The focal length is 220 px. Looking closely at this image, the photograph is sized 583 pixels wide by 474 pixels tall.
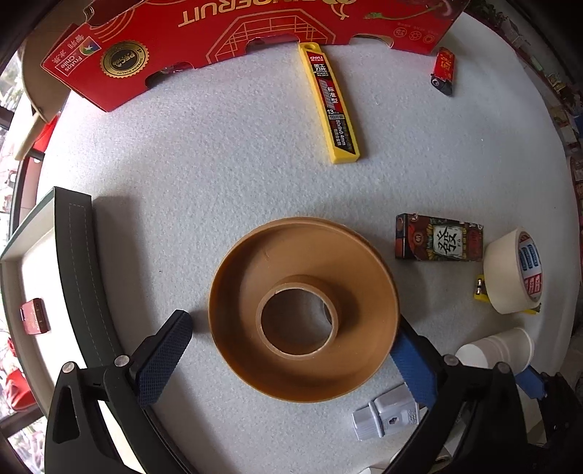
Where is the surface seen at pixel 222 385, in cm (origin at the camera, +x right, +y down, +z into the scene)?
(-3.7, 8.0, 10.9)

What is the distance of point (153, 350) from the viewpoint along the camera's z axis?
0.233ft

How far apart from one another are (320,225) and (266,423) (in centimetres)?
12.3

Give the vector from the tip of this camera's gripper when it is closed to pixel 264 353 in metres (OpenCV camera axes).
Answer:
(-0.010, 0.015, -0.033)

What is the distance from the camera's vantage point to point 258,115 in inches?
4.43

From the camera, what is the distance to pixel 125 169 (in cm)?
11.3

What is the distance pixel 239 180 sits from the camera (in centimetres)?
11.2

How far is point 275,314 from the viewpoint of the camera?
0.103 m

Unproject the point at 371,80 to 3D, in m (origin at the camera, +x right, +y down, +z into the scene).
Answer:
(0.058, -0.114, 0.112)

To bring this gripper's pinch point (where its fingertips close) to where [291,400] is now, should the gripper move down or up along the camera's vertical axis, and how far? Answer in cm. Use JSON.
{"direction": "down", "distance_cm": 3.7}

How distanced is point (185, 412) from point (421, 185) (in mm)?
207

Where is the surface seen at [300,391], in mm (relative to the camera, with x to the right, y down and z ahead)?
(7, 68, 91)

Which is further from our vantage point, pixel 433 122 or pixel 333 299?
pixel 433 122

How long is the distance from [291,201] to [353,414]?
13.2 cm

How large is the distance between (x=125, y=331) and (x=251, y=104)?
6.42 inches

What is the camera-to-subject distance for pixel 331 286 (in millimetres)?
89

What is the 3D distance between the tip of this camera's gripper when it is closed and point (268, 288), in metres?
0.042

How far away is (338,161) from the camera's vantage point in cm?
10.8

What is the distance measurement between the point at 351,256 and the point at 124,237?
12.8cm

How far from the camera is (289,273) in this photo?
0.091 metres

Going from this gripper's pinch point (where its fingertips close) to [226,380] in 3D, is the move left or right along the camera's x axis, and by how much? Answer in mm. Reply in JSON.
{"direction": "left", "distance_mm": 34}

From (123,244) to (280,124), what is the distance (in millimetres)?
118

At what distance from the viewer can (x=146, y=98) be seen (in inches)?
4.49

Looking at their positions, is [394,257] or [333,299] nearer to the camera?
[333,299]
